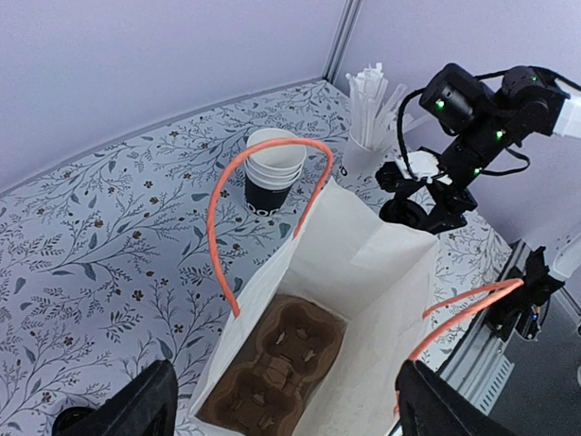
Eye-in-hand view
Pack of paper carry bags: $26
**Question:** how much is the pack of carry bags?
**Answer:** $26

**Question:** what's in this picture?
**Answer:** A white paper bag with orange handles stands open on a leaf-patterned tablecloth with a brown cup carrier inside, near stacked cups, a container of white-wrapped items and a black robot arm.

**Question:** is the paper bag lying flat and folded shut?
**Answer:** No, it's standing open.

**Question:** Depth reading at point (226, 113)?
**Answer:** 70.3 cm.

